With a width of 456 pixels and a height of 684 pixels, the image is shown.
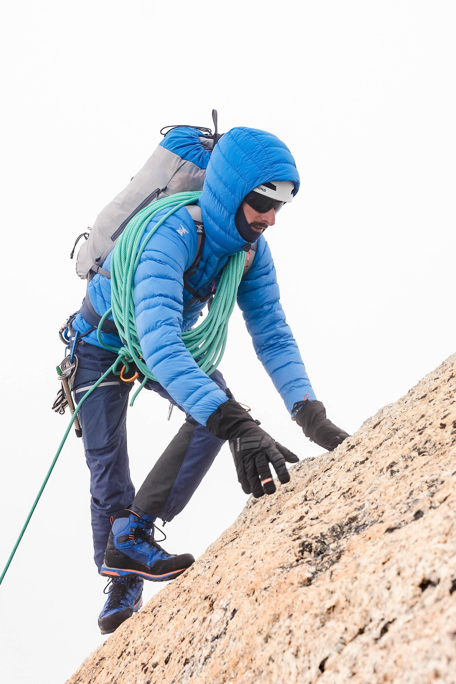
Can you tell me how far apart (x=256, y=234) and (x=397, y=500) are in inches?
117

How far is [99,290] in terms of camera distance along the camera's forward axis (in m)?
5.77

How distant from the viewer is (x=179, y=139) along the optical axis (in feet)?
19.7

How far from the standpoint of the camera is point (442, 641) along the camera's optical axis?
1520 mm

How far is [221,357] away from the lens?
5.46 meters

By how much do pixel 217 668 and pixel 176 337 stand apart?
2578 millimetres

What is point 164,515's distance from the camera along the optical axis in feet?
17.0

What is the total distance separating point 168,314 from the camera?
15.5ft

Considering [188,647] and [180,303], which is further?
[180,303]

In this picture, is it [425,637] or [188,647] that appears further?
[188,647]

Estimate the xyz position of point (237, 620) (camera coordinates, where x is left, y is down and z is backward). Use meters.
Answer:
(-0.03, 1.10, -2.54)

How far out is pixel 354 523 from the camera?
2.64 meters

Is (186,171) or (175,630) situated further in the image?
(186,171)

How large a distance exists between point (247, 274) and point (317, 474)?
2453 millimetres

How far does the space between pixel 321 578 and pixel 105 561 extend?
3.22 metres

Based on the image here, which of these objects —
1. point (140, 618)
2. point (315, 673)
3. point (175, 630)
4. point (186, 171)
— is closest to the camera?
point (315, 673)

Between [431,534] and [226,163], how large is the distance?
359 centimetres

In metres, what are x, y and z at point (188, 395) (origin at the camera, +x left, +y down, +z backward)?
(0.26, 0.36, -4.42)

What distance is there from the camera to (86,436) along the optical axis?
5783mm

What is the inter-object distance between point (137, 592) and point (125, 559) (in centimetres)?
47

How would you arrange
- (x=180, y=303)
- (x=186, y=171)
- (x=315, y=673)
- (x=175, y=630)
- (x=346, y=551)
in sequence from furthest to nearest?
(x=186, y=171), (x=180, y=303), (x=175, y=630), (x=346, y=551), (x=315, y=673)

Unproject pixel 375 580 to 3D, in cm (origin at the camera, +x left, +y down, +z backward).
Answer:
(-47, 77, -206)

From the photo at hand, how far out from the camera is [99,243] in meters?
5.86
